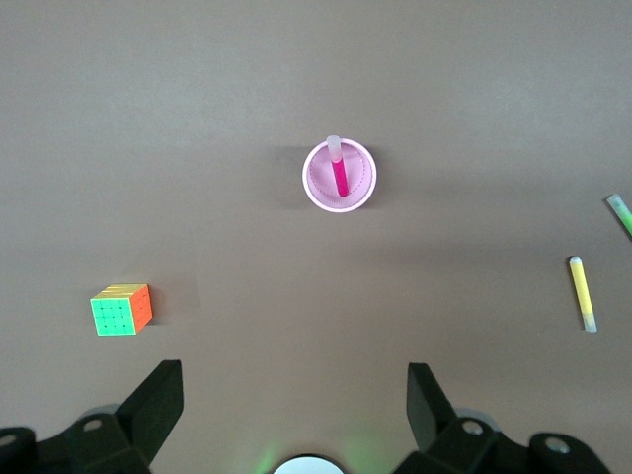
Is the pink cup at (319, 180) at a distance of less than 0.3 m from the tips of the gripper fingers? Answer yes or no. no
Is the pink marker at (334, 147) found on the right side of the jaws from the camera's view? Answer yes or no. yes
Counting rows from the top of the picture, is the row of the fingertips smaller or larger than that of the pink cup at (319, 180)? larger
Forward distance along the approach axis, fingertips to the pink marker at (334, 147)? around 296 mm
